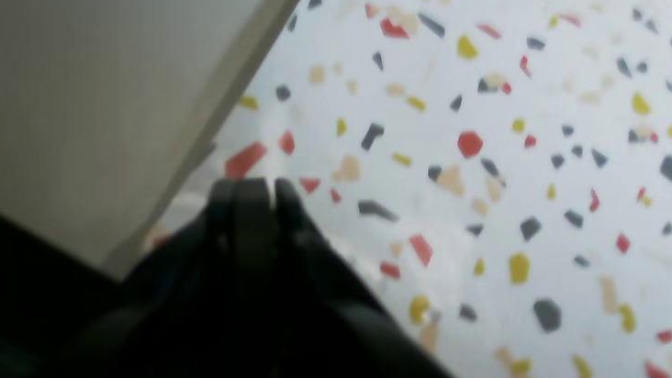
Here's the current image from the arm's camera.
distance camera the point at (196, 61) 8.7 inches.
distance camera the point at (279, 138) 8.3 inches.
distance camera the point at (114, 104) 7.9 inches.
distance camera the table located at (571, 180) 10.5 inches.
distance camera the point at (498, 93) 10.6 inches.
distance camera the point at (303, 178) 8.4 inches.
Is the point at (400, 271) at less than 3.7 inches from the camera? No.
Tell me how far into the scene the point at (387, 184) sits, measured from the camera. 9.1 inches.
